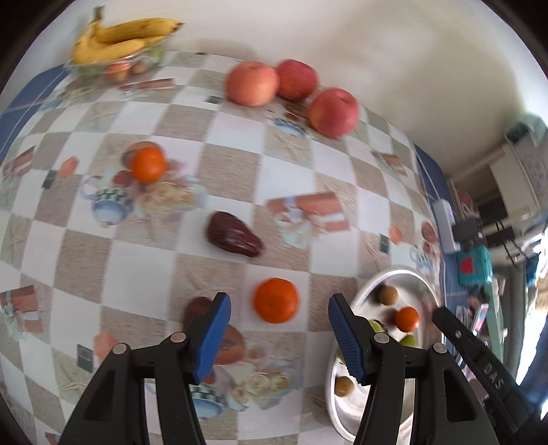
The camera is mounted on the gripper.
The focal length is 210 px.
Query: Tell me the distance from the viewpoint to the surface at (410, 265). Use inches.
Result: 11.0 in
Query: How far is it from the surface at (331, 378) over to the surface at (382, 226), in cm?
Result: 20.9 cm
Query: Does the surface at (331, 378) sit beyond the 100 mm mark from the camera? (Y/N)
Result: Y
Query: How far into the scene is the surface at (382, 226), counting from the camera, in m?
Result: 0.270 m
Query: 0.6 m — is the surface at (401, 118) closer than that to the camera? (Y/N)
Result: Y
